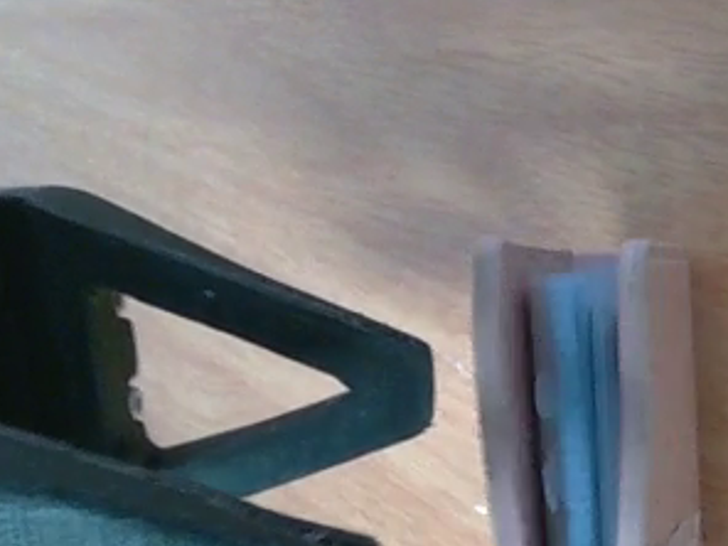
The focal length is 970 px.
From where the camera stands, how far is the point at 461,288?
0.229m

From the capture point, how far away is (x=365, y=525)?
262 millimetres

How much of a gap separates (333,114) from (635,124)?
3.95 inches

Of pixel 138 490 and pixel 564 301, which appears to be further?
pixel 564 301

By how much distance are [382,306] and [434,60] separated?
0.205ft

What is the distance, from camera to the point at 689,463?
16.6 cm

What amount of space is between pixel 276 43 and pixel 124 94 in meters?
0.102

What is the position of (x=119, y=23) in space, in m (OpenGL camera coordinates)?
(-0.087, 0.089, -0.369)

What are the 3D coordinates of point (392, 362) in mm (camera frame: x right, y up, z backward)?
(5, -15, -164)

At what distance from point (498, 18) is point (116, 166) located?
7.84 inches

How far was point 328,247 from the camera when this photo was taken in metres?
0.272

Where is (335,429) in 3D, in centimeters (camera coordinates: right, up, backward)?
(-0.5, -2.7, -16.8)

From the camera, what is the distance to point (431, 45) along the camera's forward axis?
0.776 ft

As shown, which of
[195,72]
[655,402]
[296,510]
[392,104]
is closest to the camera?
[655,402]

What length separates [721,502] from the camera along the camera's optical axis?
0.173 m

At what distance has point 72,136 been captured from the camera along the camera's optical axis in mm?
409

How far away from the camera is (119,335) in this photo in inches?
7.01

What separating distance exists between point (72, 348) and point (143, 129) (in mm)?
199

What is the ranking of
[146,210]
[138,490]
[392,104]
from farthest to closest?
[146,210] > [392,104] > [138,490]

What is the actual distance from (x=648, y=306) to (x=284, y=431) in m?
0.066

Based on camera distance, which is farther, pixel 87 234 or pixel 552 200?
pixel 552 200

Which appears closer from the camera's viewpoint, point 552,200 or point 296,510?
point 552,200

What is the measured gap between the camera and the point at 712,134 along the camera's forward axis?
176mm
